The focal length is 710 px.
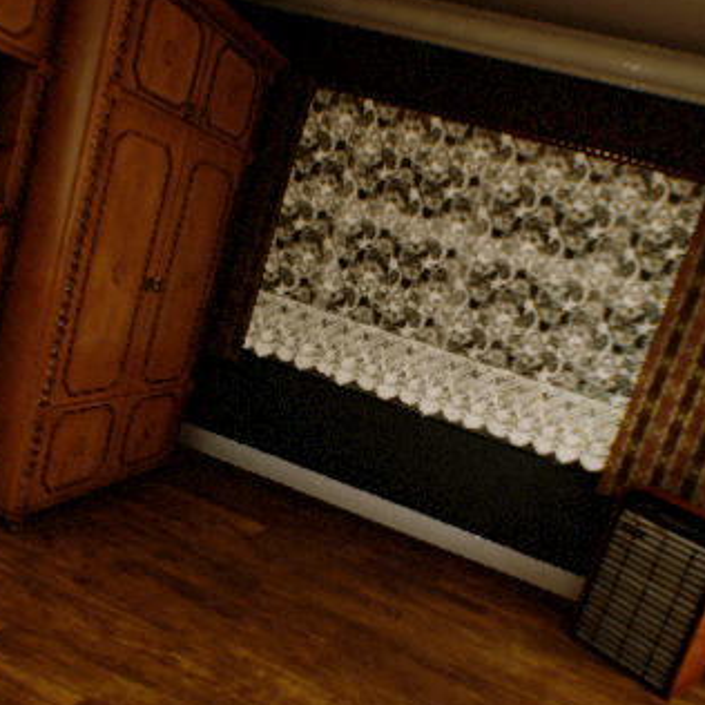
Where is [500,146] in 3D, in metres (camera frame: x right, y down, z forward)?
(0.91, -1.23, 4.43)

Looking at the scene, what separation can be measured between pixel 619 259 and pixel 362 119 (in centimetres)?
184

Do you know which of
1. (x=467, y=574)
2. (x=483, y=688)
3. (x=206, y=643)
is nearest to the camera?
(x=206, y=643)

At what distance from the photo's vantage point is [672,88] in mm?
4097

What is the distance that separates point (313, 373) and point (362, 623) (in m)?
2.00

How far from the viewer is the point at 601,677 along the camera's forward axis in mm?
3506

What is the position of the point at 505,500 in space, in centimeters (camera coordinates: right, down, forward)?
(98, 97, 450)

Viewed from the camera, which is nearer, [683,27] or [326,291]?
[683,27]

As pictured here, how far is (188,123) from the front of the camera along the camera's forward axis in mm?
3612

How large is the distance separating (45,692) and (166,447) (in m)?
2.19

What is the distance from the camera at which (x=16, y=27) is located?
2.83 meters

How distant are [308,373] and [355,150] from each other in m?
1.52

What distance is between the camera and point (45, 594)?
2.85 metres

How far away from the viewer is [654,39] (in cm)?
394

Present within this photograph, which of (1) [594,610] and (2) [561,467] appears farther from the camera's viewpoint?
(2) [561,467]

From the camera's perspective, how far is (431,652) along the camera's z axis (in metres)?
3.27

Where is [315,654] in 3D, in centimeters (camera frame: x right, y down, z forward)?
(-16, 130, 297)

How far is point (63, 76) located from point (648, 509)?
3.45 meters

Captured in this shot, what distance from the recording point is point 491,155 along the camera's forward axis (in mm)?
4544

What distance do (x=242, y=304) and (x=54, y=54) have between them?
6.88 feet

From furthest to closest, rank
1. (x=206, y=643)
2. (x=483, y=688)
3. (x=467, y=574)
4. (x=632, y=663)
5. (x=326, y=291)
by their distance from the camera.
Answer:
1. (x=326, y=291)
2. (x=467, y=574)
3. (x=632, y=663)
4. (x=483, y=688)
5. (x=206, y=643)

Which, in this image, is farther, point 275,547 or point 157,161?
point 275,547

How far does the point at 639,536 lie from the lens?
3.66m
